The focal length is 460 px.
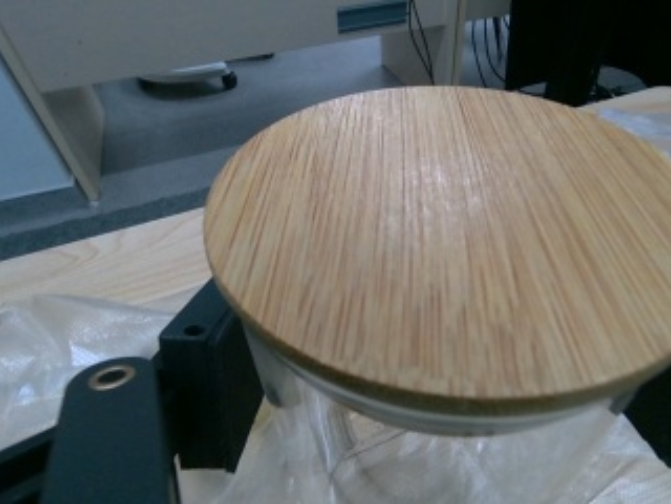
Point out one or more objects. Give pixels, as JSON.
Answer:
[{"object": "jar", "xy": [437, 442]}]

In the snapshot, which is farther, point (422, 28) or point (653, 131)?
point (422, 28)

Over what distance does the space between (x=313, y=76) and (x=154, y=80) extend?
0.616 metres

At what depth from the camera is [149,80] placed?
1.827 m

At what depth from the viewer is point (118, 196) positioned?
1.419 meters

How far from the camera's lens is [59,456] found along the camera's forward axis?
5.5cm

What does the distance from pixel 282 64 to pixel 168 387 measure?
2141 mm

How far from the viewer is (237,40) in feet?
4.016

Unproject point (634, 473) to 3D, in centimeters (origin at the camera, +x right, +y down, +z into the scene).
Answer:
(11.5, 8.5, 16.4)

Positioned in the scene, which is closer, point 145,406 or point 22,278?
point 145,406

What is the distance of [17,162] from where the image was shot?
50.59 inches

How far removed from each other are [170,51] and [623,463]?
51.65 inches

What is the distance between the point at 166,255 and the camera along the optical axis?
0.934 feet

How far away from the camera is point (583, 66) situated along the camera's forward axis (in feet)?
4.041

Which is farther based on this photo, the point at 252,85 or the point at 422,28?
the point at 252,85

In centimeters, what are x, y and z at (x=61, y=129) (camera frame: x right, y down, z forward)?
(-72.5, -32.8, 127.9)

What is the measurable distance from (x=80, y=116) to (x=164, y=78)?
0.389m

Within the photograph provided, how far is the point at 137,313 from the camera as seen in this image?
153mm
